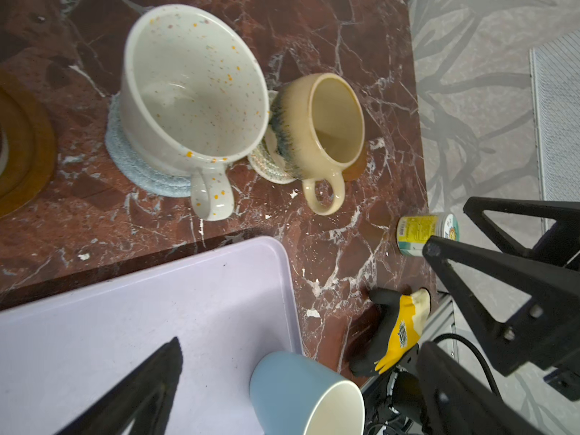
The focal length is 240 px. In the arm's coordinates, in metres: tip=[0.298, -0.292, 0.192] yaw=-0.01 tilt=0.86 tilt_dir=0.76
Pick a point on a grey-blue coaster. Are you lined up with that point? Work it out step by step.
Grey-blue coaster: at (163, 185)
Where the gripper would land if lowered straight down: (175, 288)
Error right in the picture ~ -0.014 m
Error up in the picture ~ 0.089 m
Picture right, in the arm's axes = (cos(yaw), sin(yaw)) = (cos(-0.01), sin(-0.01)) = (1.000, -0.010)
Picture up, in the arm's axes = (-sin(yaw), cos(yaw)) = (0.010, 1.000)
Move = error right * picture right + error up * picture up = -0.014 * (1.000, -0.010) + 0.089 * (0.010, 1.000) = (-0.013, 0.089) m
Goal = tip + move = (0.298, -0.292) + (-0.013, 0.089) = (0.285, -0.203) m
Length of the move = sqrt((-0.013)**2 + 0.089**2) = 0.090 m
Lined up (within 0.02 m)? 0.090 >= 0.02, so no
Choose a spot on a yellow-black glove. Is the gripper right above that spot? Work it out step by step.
Yellow-black glove: at (407, 309)
Where the gripper would land if lowered straight down: (175, 288)
Error right in the picture ~ 0.389 m
Error up in the picture ~ -0.078 m
Picture right, in the arm's axes = (cos(yaw), sin(yaw)) = (cos(-0.01), sin(-0.01)) = (1.000, -0.010)
Picture up, in the arm's axes = (-sin(yaw), cos(yaw)) = (0.010, 1.000)
Move = error right * picture right + error up * picture up = 0.389 * (1.000, -0.010) + (-0.078) * (0.010, 1.000) = (0.388, -0.082) m
Goal = tip + move = (0.298, -0.292) + (0.388, -0.082) = (0.686, -0.374) m
Length of the move = sqrt(0.388**2 + (-0.082)**2) = 0.397 m
Lined up (within 0.02 m)? 0.397 >= 0.02, so no
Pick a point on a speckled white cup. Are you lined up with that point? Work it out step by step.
Speckled white cup: at (192, 100)
Where the gripper would land if lowered straight down: (175, 288)
Error right in the picture ~ 0.004 m
Error up in the picture ~ 0.166 m
Picture right, in the arm's axes = (cos(yaw), sin(yaw)) = (cos(-0.01), sin(-0.01)) = (1.000, -0.010)
Picture up, in the arm's axes = (-sin(yaw), cos(yaw)) = (0.010, 1.000)
Move = error right * picture right + error up * picture up = 0.004 * (1.000, -0.010) + 0.166 * (0.010, 1.000) = (0.006, 0.166) m
Goal = tip + move = (0.298, -0.292) + (0.006, 0.166) = (0.304, -0.126) m
Length of the move = sqrt(0.006**2 + 0.166**2) = 0.166 m
Lined up (within 0.02 m)? 0.166 >= 0.02, so no
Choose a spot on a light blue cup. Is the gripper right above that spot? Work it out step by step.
Light blue cup: at (306, 401)
Where the gripper would land if lowered straight down: (175, 288)
Error right in the picture ~ 0.084 m
Error up in the picture ~ -0.086 m
Picture right, in the arm's axes = (cos(yaw), sin(yaw)) = (cos(-0.01), sin(-0.01)) = (1.000, -0.010)
Picture up, in the arm's axes = (-sin(yaw), cos(yaw)) = (0.010, 1.000)
Move = error right * picture right + error up * picture up = 0.084 * (1.000, -0.010) + (-0.086) * (0.010, 1.000) = (0.083, -0.087) m
Goal = tip + move = (0.298, -0.292) + (0.083, -0.087) = (0.381, -0.379) m
Length of the move = sqrt(0.083**2 + (-0.087)**2) = 0.120 m
Lined up (within 0.02 m)? 0.120 >= 0.02, so no
